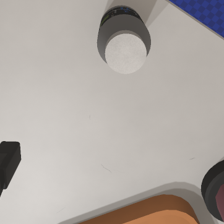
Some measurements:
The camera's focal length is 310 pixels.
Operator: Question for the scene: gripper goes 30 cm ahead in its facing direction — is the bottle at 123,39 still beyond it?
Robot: No.
